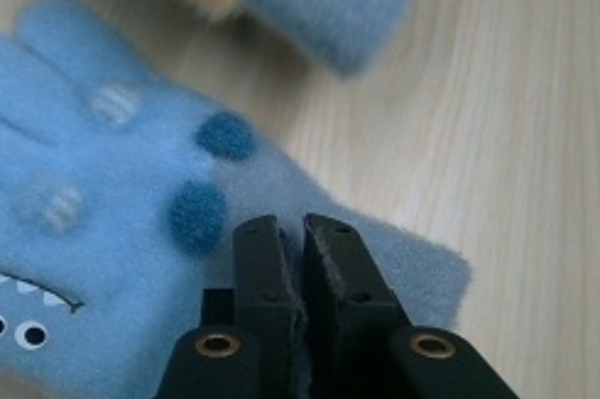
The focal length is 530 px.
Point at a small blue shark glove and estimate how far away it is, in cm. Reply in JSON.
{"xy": [52, 184], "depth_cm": 9.4}
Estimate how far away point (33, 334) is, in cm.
8.7
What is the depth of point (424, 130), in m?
0.14
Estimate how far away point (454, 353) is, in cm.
6.8
